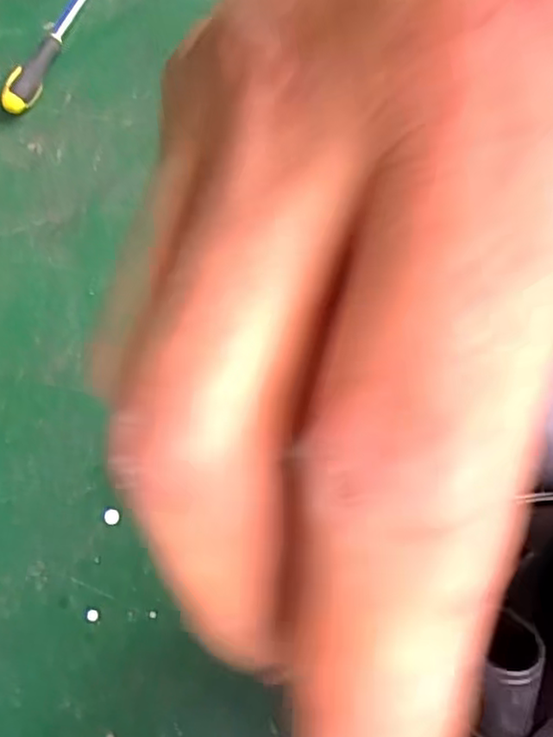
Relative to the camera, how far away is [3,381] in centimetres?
62.6

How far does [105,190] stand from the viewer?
26.68 inches

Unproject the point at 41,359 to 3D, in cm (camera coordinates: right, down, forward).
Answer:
(-22.3, -0.9, 63.3)

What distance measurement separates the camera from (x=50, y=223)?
66.9 centimetres

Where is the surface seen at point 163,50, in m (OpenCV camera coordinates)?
(-0.121, -0.339, 0.694)

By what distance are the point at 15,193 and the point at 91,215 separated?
0.083 m

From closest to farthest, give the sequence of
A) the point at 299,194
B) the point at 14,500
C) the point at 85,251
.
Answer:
the point at 299,194 < the point at 14,500 < the point at 85,251

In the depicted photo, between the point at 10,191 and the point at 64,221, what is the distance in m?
0.067

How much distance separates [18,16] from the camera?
0.720 metres

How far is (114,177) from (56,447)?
281 millimetres

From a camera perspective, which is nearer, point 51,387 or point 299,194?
point 299,194

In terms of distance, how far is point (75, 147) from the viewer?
0.687m

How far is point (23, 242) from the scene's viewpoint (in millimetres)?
665

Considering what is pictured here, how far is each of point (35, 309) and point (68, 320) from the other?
0.036 m

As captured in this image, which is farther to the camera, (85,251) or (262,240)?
(85,251)

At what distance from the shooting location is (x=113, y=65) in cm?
70.6

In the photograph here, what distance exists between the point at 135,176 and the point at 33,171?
0.349ft

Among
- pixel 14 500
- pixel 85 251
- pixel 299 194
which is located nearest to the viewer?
pixel 299 194

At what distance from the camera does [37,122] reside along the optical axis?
695mm

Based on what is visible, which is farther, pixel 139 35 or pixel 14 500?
pixel 139 35

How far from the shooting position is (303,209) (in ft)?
0.243

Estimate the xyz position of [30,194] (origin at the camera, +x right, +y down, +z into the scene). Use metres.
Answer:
(-0.253, -0.178, 0.673)

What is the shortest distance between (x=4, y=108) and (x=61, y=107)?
0.058 m
